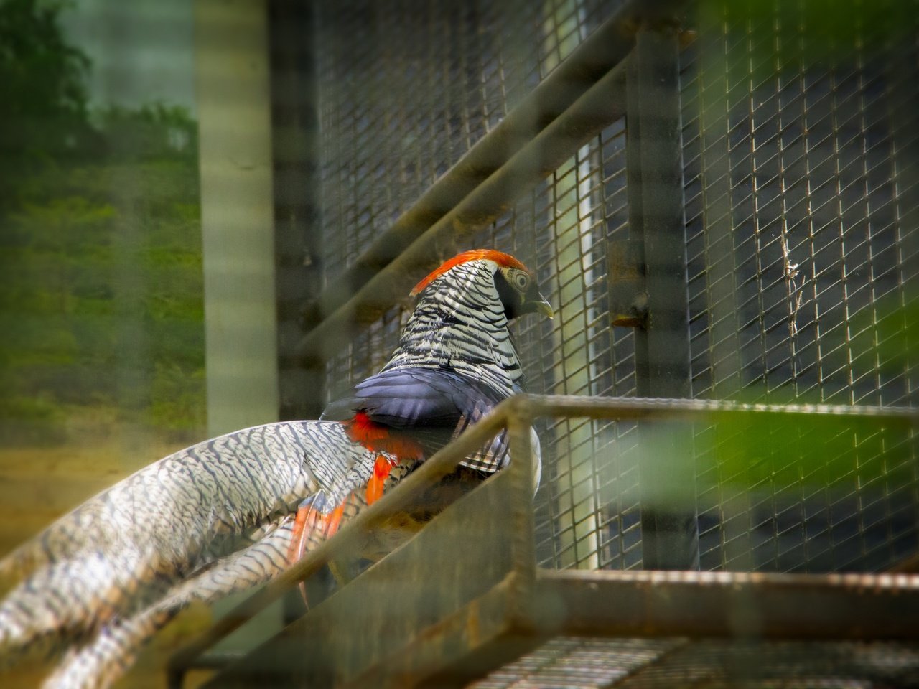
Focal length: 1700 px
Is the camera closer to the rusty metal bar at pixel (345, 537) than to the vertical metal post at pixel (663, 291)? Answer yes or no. yes
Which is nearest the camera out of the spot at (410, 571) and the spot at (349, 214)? the spot at (410, 571)
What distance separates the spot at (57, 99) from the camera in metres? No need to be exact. ~1.2 metres
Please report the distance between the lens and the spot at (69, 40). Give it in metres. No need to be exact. ~1.2 metres
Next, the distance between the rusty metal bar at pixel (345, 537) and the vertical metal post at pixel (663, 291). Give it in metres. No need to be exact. ~0.4 metres
